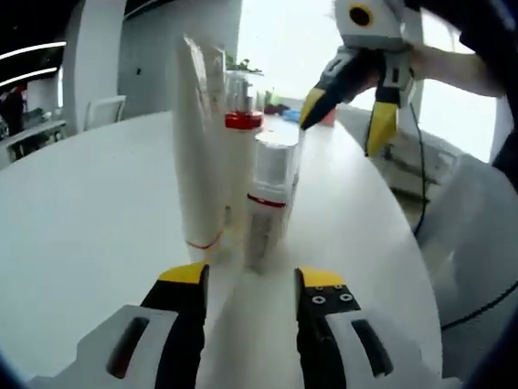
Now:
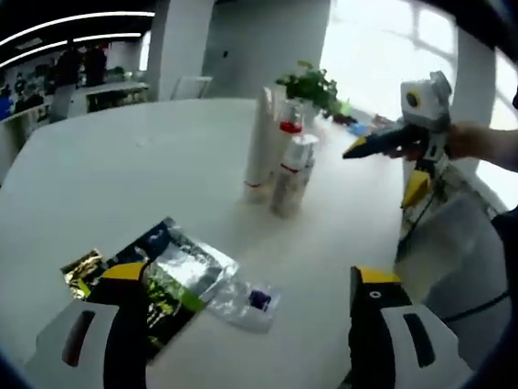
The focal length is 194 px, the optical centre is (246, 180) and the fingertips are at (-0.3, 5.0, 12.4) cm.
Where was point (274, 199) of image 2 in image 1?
[248, 252]
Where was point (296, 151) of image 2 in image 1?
[272, 166]
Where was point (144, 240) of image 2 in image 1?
out of view
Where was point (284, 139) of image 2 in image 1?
[240, 145]
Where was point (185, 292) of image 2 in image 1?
out of view
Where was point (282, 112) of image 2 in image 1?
[225, 94]
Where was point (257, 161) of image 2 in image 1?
[196, 202]
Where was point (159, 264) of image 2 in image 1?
out of view
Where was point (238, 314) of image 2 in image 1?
out of view
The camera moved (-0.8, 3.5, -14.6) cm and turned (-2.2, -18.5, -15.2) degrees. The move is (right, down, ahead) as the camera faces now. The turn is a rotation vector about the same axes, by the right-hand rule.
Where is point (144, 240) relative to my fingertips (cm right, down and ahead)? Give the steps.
In image 1: out of view, so can't triangulate
Depth ≈ 21.1 cm
Right of the camera ≈ -12.7 cm
Down from the camera ≈ 7.4 cm
From the fingertips = (right, down, depth) - fingertips = (-12.7, 7.4, 21.1) - (-0.3, 5.0, 12.4) = (-12.4, 2.4, 8.7) cm
Would the fingertips close on that exact spot? no
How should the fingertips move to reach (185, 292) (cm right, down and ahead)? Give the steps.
In image 1: out of view, so can't triangulate
Depth ≈ 16.9 cm
Right of the camera ≈ -6.2 cm
Down from the camera ≈ 11.5 cm
From the fingertips = (right, down, depth) - fingertips = (-6.2, 11.5, 16.9) - (-0.3, 5.0, 12.4) = (-5.9, 6.5, 4.5) cm
Would the fingertips close on that exact spot? no
